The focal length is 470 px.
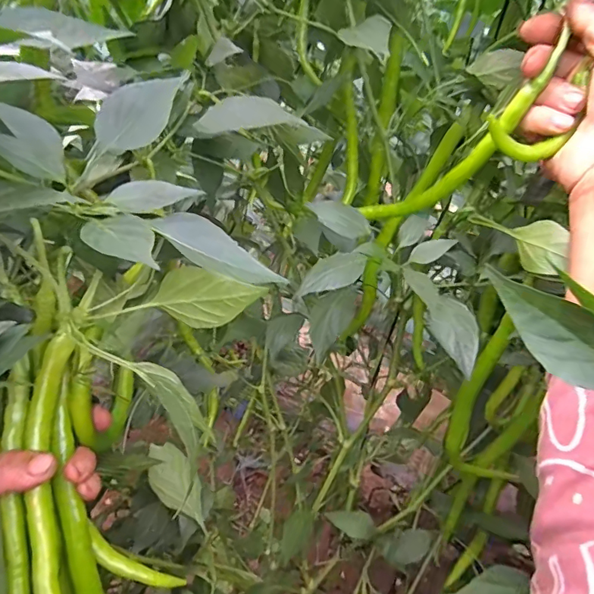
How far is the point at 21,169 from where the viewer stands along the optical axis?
20.0 centimetres

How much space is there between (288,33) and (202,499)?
430mm

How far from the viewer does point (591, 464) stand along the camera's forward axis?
0.214m

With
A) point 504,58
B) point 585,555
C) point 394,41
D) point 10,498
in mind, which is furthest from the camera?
point 394,41

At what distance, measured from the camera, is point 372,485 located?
1.016 metres

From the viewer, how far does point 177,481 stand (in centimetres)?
39.4

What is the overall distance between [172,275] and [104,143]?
0.254 ft

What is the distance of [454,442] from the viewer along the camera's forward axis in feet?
1.770

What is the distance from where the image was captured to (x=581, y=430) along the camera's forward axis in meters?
0.224

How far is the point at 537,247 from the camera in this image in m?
0.304

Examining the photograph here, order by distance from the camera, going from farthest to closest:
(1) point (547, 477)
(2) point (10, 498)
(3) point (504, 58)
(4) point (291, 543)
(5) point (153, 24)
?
(4) point (291, 543) > (5) point (153, 24) > (3) point (504, 58) > (2) point (10, 498) > (1) point (547, 477)

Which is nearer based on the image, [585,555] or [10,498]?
[585,555]

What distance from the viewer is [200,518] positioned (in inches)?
15.46

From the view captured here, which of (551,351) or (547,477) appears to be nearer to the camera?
(551,351)

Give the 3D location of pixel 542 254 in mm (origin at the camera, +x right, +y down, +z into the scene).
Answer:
(156, -27, 299)

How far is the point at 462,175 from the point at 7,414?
331 millimetres

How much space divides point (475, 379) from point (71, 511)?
436mm

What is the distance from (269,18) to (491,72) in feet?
0.678

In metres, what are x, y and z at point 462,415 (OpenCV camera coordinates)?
(0.194, 0.139, 0.548)

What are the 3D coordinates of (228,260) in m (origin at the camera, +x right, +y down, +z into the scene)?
(-0.035, -0.019, 0.238)

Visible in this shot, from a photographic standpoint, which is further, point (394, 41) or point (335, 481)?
point (335, 481)

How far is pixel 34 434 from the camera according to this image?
0.277 metres

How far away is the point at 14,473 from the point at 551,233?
1.134 feet
